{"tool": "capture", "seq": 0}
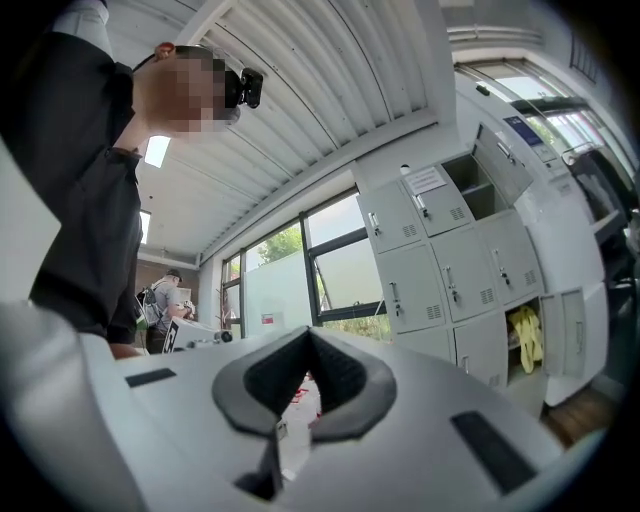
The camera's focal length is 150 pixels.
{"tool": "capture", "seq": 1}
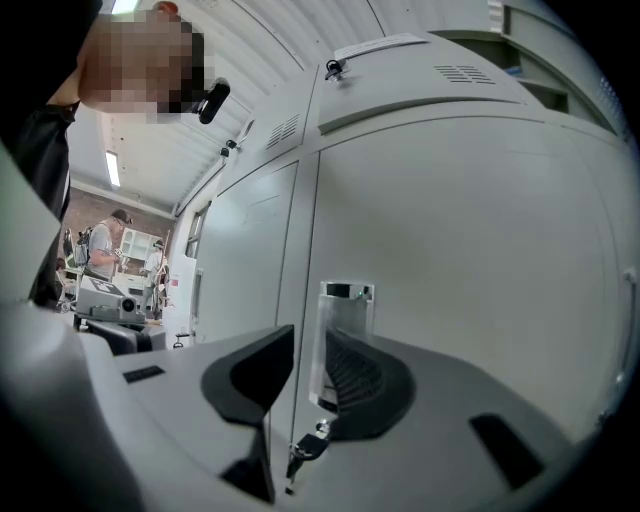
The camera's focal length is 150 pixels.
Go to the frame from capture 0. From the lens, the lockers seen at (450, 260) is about 0.64 meters away.
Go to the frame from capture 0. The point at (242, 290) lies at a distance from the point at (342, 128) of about 3.10 meters.
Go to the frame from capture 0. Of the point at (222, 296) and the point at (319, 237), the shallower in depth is the point at (319, 237).
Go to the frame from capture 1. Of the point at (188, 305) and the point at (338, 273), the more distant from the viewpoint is the point at (188, 305).
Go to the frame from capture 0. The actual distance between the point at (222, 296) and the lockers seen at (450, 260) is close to 3.99 meters.
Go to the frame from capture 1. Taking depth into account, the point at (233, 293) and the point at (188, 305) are 1.39 meters apart.
